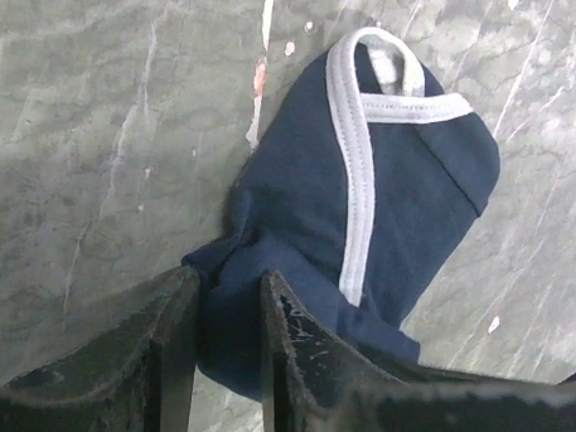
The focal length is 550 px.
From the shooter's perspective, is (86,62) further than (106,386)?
Yes

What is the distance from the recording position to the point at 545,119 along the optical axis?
25.8 centimetres

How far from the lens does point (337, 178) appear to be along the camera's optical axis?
15.7 cm

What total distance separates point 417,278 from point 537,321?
6.45 inches

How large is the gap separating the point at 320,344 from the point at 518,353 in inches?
10.66

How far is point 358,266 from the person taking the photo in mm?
169

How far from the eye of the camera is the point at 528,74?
23.7 centimetres

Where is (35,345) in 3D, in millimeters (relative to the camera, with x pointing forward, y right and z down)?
(126, -61, 31)

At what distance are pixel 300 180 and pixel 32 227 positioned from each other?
0.07 metres

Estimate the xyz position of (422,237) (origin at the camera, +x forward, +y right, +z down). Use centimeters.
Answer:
(19.7, 4.7, 0.8)

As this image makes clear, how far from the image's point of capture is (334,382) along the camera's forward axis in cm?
7.5

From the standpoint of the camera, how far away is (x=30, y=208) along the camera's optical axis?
0.12 metres

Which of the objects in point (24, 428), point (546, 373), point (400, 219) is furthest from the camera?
point (546, 373)

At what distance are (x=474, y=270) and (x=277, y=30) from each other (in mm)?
161

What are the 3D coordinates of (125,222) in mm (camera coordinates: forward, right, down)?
(132, -40, 2)

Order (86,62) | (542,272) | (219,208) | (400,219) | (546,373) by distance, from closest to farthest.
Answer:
(86,62) → (219,208) → (400,219) → (542,272) → (546,373)

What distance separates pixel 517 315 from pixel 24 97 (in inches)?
10.96

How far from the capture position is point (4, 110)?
10.6 cm

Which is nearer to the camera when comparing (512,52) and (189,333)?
(189,333)

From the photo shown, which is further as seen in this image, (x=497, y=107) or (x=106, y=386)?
(x=497, y=107)

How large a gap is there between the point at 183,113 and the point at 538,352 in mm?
297

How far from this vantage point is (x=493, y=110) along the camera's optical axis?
0.743ft

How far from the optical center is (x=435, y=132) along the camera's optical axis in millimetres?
188
